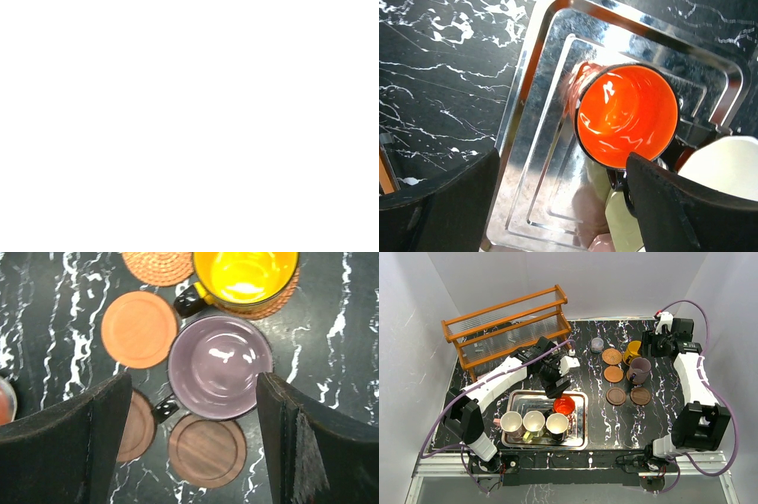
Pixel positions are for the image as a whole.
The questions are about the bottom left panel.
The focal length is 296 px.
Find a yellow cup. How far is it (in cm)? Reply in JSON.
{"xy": [245, 253], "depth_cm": 31.3}
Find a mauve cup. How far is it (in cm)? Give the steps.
Position in the image: (220, 365)
Edge pixels: (194, 412), (242, 319)
Apparent size = sqrt((242 - 194)^2 + (412 - 319)^2) = 105 px
Actual size ≈ 8.6 cm
Depth = focal length * actual size / apparent size = 296 * 8.6 / 105 = 24.2 cm
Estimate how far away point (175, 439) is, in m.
0.336
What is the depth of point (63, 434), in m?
0.075
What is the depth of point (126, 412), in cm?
14.0
